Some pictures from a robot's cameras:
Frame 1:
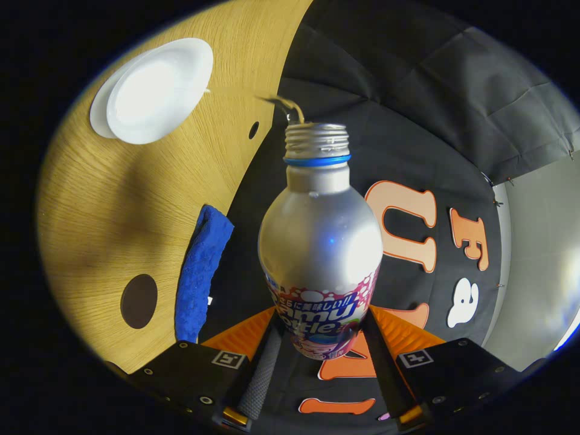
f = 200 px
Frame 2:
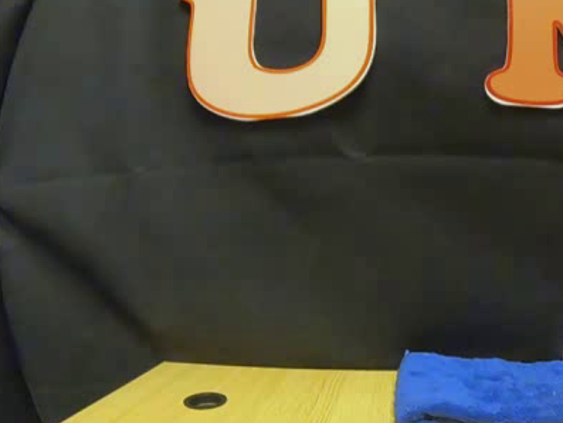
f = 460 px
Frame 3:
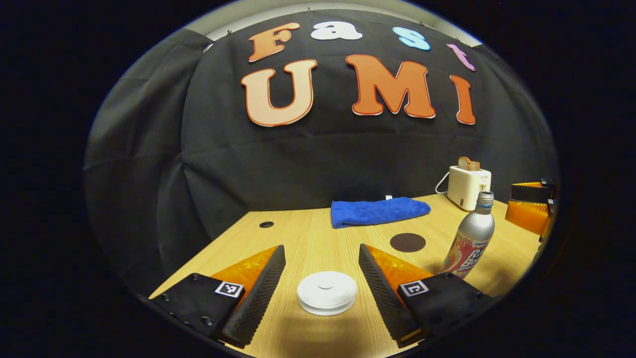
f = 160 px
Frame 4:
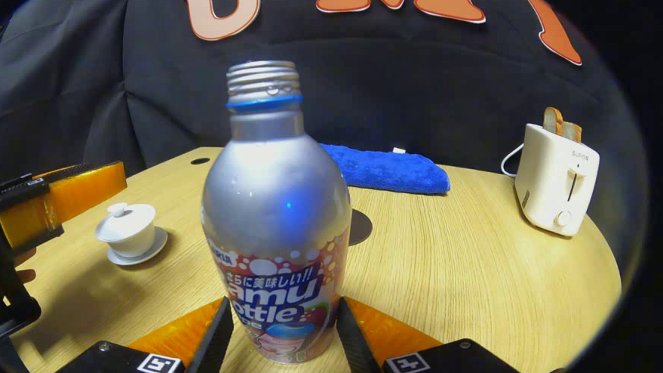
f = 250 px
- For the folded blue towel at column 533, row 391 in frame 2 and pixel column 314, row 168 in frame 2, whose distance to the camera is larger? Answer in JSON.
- {"value": "pixel column 314, row 168 in frame 2"}
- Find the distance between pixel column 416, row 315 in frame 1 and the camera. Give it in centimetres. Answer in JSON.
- {"value_cm": 42}
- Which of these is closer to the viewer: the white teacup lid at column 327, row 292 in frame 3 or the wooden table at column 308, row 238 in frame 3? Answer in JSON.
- {"value": "white teacup lid"}
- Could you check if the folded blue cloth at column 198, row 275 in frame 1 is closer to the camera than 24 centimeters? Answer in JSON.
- {"value": false}
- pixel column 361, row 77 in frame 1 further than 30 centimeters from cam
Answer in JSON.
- {"value": true}
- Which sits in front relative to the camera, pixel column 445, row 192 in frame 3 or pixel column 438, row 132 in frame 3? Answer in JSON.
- {"value": "pixel column 438, row 132 in frame 3"}
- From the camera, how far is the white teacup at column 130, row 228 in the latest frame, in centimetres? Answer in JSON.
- {"value_cm": 20}
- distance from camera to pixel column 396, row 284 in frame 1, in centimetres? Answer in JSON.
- {"value_cm": 45}
